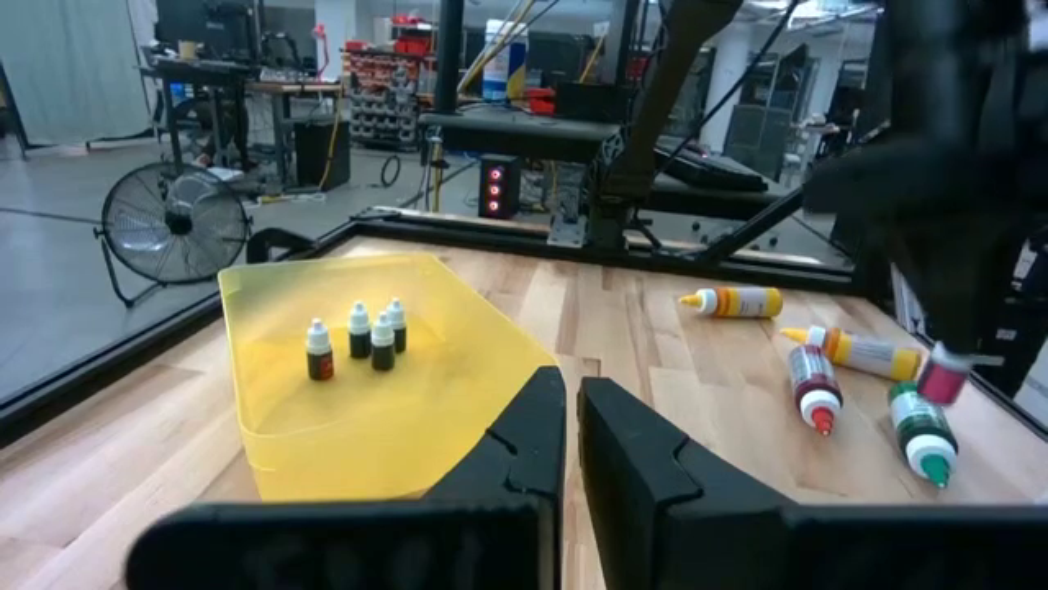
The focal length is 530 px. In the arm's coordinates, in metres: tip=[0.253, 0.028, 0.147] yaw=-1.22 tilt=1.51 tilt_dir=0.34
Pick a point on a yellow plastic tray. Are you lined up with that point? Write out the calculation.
Yellow plastic tray: pixel (354, 436)
Going straight down, the gripper lands: below the picture
Offset right in the picture ≈ -0.099 m
Offset up in the picture ≈ 0.154 m
Picture right, in the arm's axes = (cos(yaw), sin(yaw)) = (cos(-1.22), sin(-1.22)) = (0.344, -0.939)
Picture up, in the arm's axes = (-sin(yaw), cos(yaw)) = (0.939, 0.344)
Move = offset right × picture right + offset up × picture up = -0.099 × (0.344, -0.939) + 0.154 × (0.939, 0.344) = (0.111, 0.146) m
New position = tip + move = (0.253, 0.028) + (0.111, 0.146) = (0.364, 0.174) m
Distance to move = √(0.111² + 0.146²) = 0.183 m
Lined up (within 0.02 m)? 0.183 ≥ 0.02, so no
